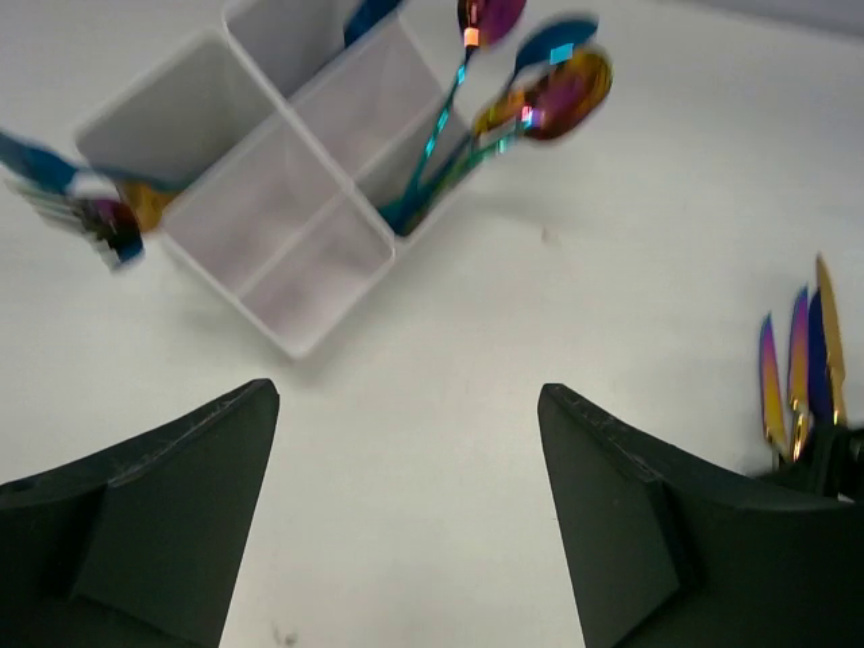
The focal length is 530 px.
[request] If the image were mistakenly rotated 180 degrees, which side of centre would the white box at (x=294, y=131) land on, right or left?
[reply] Right.
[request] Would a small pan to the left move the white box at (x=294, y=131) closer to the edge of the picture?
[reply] No.
